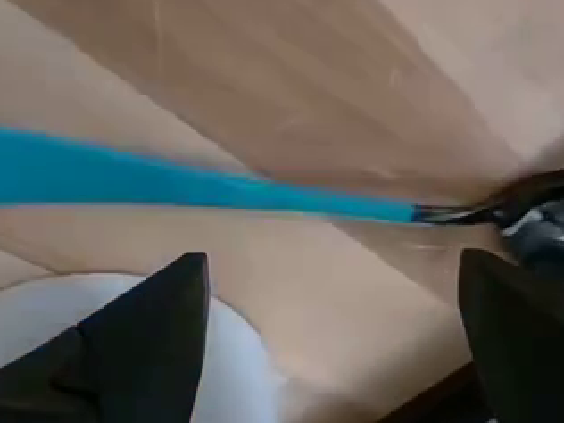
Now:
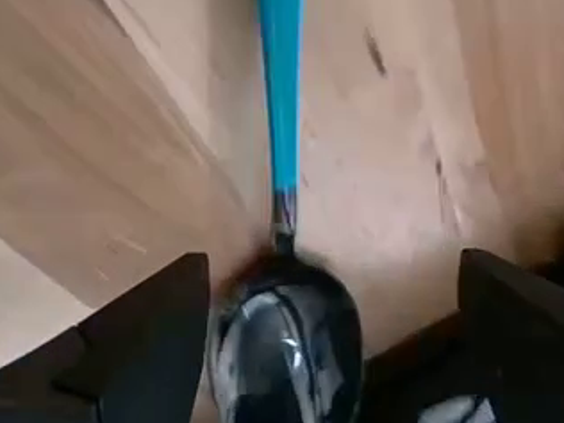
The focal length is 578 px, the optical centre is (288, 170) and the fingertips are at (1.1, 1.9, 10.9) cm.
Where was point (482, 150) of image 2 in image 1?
out of view
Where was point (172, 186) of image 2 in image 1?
[411, 110]
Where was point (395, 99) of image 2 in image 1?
out of view
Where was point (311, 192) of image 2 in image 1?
[544, 90]
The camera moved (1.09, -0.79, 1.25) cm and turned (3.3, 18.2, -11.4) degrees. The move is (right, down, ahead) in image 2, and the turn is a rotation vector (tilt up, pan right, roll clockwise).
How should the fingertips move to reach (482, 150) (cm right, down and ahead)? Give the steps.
Match in image 1: out of view, so can't triangulate
Estimated depth: about 13.6 cm
Right of the camera = (x - centre x) * depth / focal length = (482 - 288) * 13.6 / 578 = 4.6 cm
Down from the camera = (y - centre y) * depth / focal length = (150 - 170) * 13.6 / 578 = -0.5 cm
From the fingertips = (right, down, depth) - fingertips = (4.6, -0.5, 13.6) - (1.1, 1.9, 10.9) = (3.5, -2.4, 2.7) cm
Would closing now pinch that exact spot? no
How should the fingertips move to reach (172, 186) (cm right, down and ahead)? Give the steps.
Match in image 1: (411, 110)
Lens distortion: small
Without the rotation = (411, 110) rotated by (-3.3, -18.2, 11.4) degrees = (232, 151)
Disparity in x = 232 - 172 = 60 px
Pixels from centre = 232 - 288 = -56 px
Depth = (focal length * move right - pixels from centre * move ahead) / disparity = (578 * 1.09 - (-56) * 1.25) / 60 = (630.02 - (-70)) / 60 = 700.02 / 60 = 11.7 cm
Right of the camera = (x - centre x) * depth / focal length = (172 - 288) * 11.7 / 578 = -2.3 cm
Down from the camera = (y - centre y) * depth / focal length = (186 - 170) * 11.7 / 578 = 0.3 cm
From the fingertips = (right, down, depth) - fingertips = (-2.3, 0.3, 11.7) - (1.1, 1.9, 10.9) = (-3.4, -1.6, 0.8) cm
Would closing now pinch that exact spot? maybe
